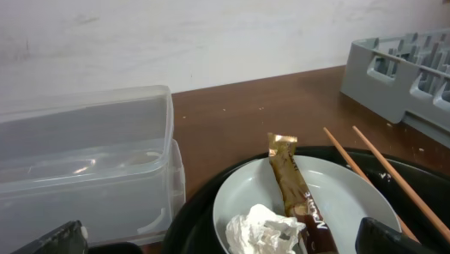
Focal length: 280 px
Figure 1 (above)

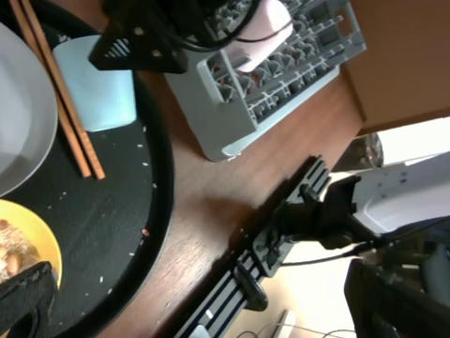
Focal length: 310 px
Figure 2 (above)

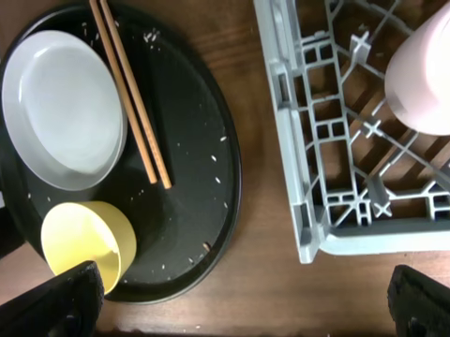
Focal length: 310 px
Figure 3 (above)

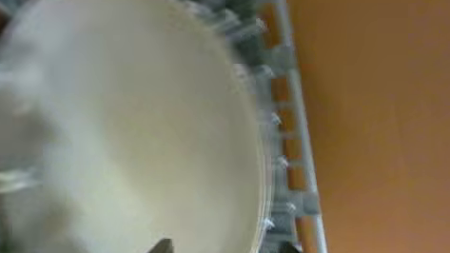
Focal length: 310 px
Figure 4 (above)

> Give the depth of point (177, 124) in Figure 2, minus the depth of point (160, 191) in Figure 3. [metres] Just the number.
0.063
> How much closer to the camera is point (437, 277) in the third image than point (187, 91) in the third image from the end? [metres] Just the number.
0.145
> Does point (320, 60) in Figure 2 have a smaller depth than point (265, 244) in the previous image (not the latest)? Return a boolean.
false
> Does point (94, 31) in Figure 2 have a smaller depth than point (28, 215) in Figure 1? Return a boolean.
false
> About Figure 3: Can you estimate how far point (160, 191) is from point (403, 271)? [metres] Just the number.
0.311
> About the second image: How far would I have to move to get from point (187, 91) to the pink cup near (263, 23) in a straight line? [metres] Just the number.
0.134
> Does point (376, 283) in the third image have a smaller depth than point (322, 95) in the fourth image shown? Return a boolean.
true
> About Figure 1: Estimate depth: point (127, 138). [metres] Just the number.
0.426
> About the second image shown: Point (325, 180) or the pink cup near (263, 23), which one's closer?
pink cup near (263, 23)
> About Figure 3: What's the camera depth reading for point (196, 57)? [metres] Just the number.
0.310
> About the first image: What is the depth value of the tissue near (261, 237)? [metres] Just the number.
0.249
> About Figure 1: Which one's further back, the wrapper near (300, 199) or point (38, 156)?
point (38, 156)
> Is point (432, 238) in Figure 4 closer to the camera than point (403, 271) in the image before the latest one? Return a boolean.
false
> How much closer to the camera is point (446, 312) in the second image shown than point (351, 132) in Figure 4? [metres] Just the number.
0.382
